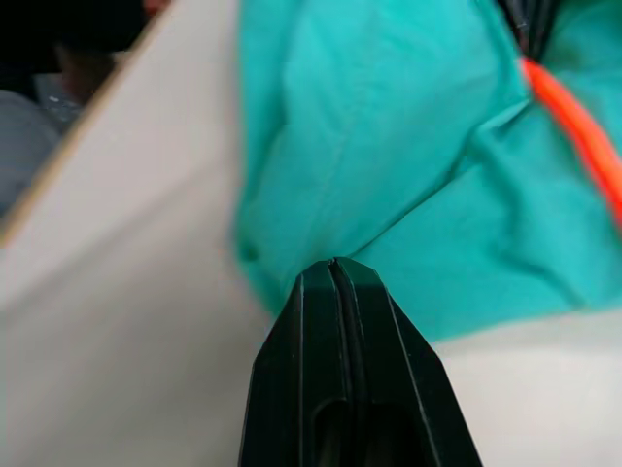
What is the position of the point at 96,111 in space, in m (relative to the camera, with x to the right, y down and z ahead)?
(-0.067, -0.038, 0.117)

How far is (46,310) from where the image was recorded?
0.329 ft

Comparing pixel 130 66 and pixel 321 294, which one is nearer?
pixel 321 294

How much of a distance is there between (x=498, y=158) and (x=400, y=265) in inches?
1.79

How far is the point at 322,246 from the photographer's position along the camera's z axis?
0.095 m

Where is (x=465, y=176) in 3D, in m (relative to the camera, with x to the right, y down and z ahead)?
(0.045, -0.016, 0.111)

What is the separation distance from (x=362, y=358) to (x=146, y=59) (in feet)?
0.388

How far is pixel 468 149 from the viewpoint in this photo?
0.116 meters

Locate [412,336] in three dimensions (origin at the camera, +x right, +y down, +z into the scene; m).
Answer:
(0.017, 0.018, 0.065)

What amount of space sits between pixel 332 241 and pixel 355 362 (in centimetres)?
4.0

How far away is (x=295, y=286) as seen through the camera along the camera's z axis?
0.254ft

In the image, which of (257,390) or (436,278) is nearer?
(257,390)

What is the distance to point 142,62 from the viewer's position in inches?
4.87

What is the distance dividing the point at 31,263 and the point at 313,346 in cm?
8.6

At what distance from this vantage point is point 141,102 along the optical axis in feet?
0.397

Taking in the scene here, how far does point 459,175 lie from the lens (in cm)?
11.4

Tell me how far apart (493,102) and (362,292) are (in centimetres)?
8.5

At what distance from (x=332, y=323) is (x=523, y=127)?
0.319 ft

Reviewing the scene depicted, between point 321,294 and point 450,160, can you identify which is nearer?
point 321,294

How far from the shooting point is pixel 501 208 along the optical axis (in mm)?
109

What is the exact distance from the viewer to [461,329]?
0.102m
